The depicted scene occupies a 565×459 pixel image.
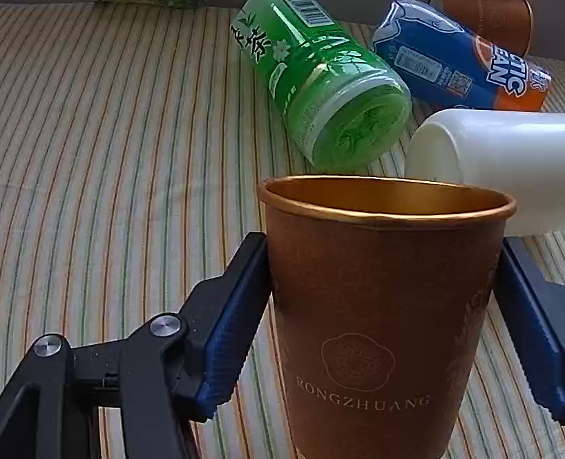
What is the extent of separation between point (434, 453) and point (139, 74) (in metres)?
0.256

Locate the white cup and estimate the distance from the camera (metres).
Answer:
(517,167), 0.174 metres

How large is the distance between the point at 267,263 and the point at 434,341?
4.7cm

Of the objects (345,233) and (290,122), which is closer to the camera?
(345,233)

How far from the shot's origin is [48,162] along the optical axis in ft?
0.677

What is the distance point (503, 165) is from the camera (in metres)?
0.173

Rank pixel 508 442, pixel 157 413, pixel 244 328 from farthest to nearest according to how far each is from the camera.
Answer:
pixel 508 442 > pixel 244 328 > pixel 157 413

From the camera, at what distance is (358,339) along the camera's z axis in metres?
0.090

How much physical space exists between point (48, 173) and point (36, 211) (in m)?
0.024

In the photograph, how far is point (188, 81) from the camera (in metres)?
0.258

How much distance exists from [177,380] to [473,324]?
67 millimetres

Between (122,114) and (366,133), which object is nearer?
(366,133)

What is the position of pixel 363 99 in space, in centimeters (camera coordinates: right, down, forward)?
(3.8, -6.2, 19.3)

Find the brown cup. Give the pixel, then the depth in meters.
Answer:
(387,323), 0.087 meters

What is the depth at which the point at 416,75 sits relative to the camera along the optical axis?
252 millimetres

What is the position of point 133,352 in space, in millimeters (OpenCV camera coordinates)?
(-30, 25, 80)

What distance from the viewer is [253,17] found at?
0.775 feet

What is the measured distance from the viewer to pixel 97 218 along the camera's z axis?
19.7 cm

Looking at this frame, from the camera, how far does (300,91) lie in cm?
20.3
